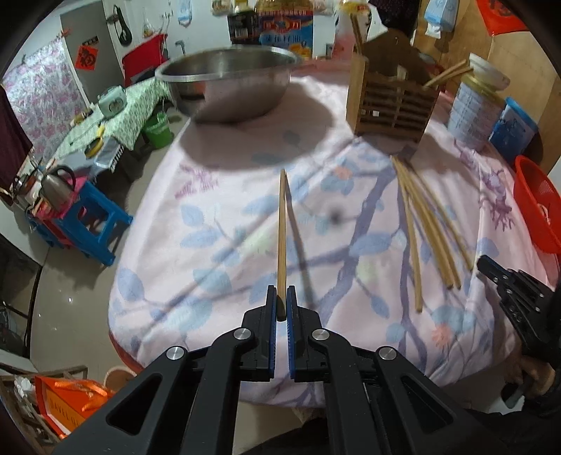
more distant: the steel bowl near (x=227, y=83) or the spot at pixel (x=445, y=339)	steel bowl near (x=227, y=83)
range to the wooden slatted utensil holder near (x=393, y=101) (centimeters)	25.7
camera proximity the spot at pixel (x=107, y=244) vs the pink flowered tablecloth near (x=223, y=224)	pink flowered tablecloth near (x=223, y=224)
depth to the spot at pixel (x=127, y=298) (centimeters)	18.5
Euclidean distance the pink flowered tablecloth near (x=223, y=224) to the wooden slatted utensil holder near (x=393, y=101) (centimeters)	31.5
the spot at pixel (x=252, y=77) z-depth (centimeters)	24.2
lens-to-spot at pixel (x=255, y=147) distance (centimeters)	30.6
